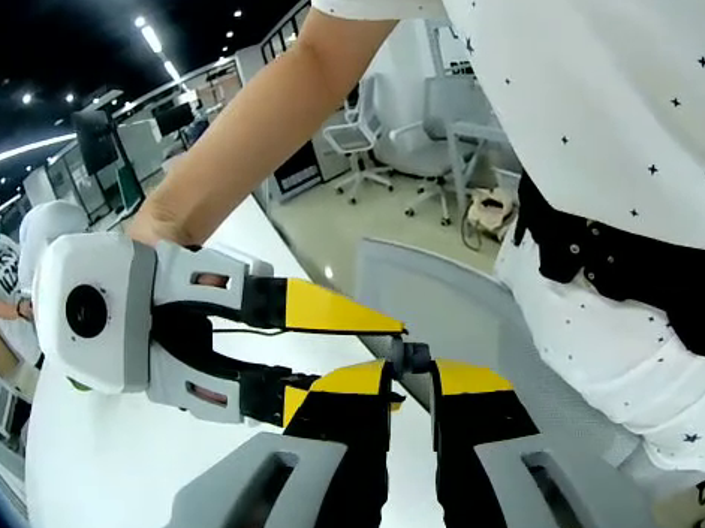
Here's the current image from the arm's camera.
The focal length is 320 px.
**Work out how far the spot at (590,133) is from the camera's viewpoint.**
3.5 inches

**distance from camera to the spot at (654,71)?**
2.0 inches

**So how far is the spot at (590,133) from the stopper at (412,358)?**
4.6 inches

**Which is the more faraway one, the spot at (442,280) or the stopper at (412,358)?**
The spot at (442,280)

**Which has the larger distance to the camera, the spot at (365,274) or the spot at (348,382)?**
The spot at (365,274)

